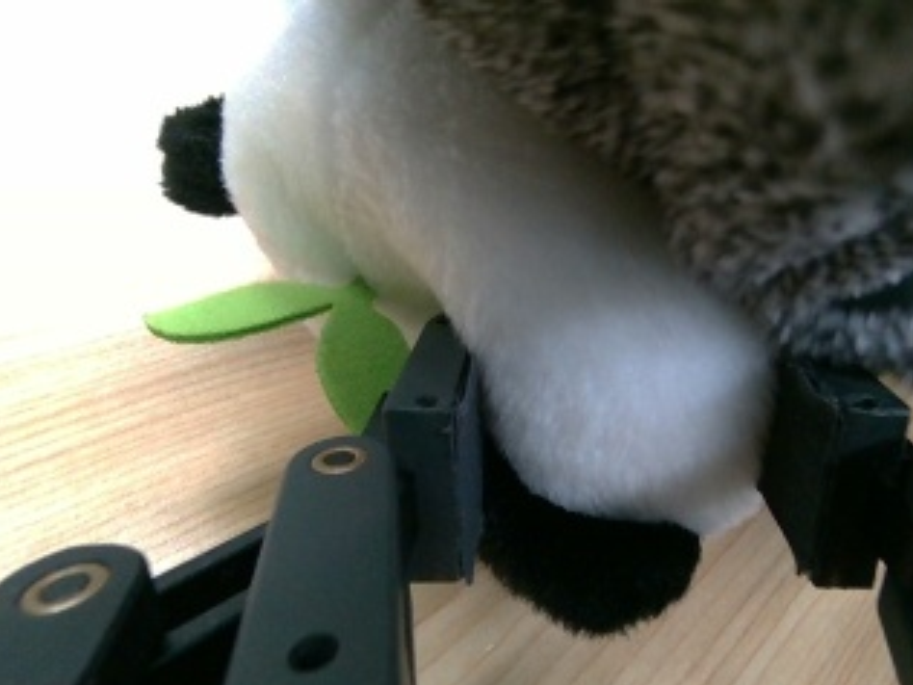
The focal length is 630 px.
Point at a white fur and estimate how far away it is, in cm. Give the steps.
Position in the image: (405, 183)
Opposite edges: (264, 58), (753, 486)
Apparent span = sqrt((753 - 264)^2 + (486 - 58)^2) = 650 px
Real span ≈ 8.9 cm
Depth = focal length * real span / apparent span = 630 * 8.9 / 650 = 8.6 cm
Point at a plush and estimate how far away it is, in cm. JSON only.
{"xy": [631, 180], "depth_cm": 7.5}
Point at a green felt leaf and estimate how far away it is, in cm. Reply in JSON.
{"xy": [252, 310], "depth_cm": 10.2}
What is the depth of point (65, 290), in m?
0.151
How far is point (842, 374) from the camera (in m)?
0.075
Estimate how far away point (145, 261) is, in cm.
16.3
